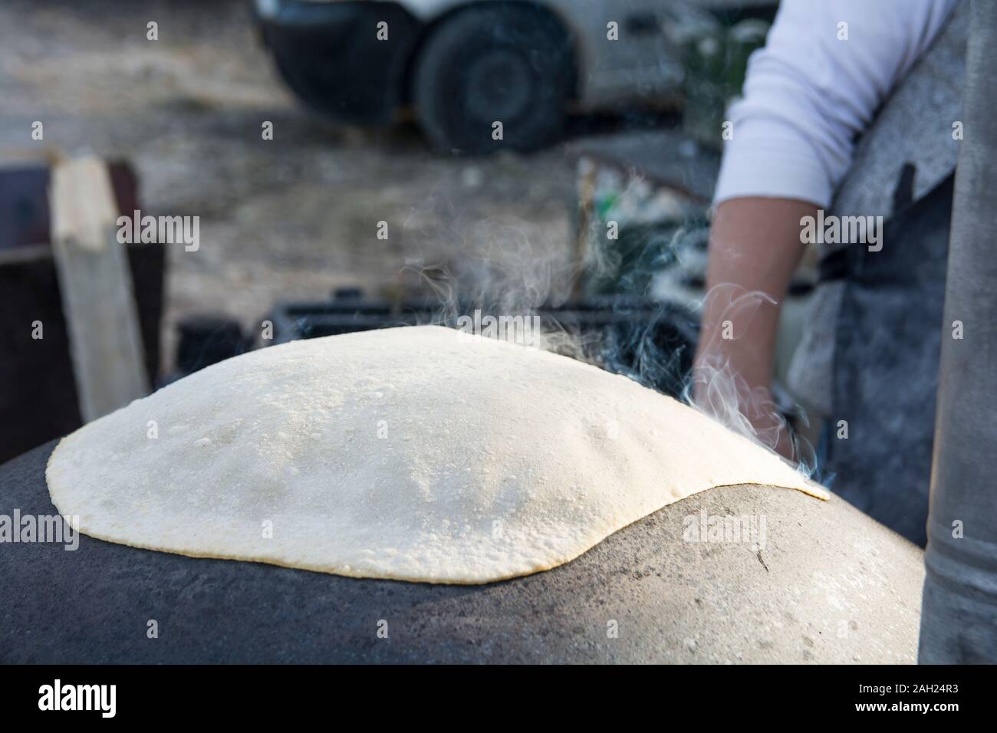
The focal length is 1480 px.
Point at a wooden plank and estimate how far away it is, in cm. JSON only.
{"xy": [95, 288], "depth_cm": 158.2}
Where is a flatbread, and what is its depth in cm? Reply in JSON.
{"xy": [399, 458], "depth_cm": 82.6}
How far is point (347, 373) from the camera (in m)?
0.890
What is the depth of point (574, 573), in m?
0.794
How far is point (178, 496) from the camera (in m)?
0.829
